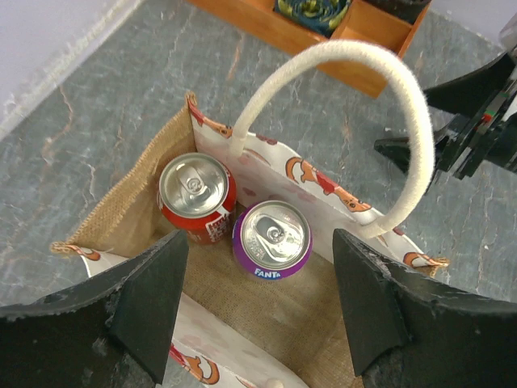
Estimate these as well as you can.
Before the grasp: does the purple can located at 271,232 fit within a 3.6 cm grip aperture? nope
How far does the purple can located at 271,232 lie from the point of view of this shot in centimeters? ~23.9 cm
